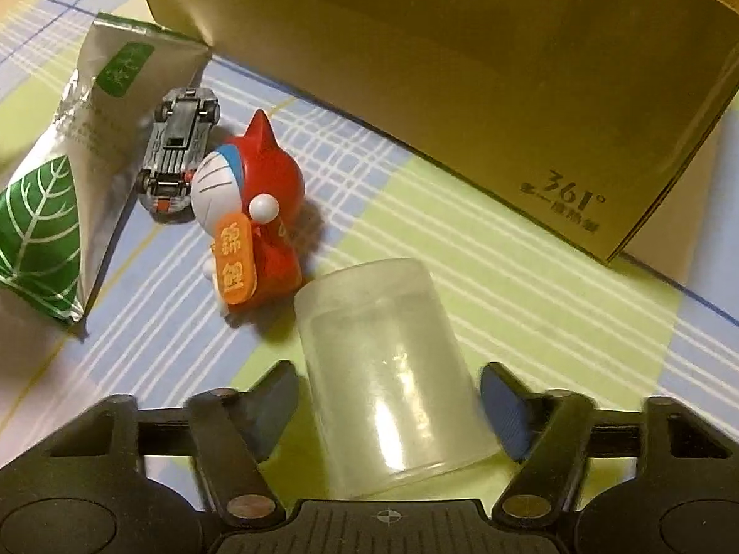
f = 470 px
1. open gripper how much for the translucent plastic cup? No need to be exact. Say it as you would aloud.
Forty-six millimetres.
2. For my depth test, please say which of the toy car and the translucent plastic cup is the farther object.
The toy car.
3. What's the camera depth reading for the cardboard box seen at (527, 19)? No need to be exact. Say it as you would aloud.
One hundred twenty-five millimetres.
